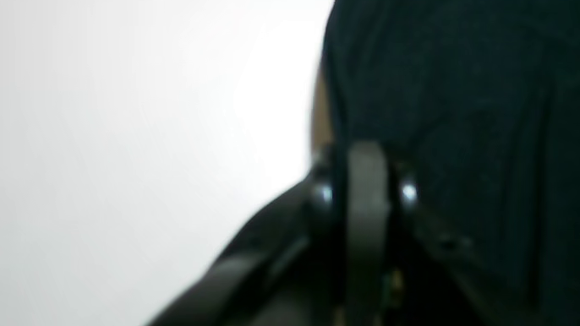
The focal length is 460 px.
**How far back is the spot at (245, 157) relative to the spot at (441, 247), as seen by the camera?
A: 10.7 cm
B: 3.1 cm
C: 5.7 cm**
C

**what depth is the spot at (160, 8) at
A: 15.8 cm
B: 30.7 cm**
A

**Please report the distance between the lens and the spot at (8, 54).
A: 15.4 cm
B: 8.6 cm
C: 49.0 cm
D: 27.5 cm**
A

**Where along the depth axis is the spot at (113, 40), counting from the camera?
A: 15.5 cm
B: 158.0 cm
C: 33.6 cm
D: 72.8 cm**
A

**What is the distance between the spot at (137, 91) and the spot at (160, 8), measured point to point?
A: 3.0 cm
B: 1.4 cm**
A

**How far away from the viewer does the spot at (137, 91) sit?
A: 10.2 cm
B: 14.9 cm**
B

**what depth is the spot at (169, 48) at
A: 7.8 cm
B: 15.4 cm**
B

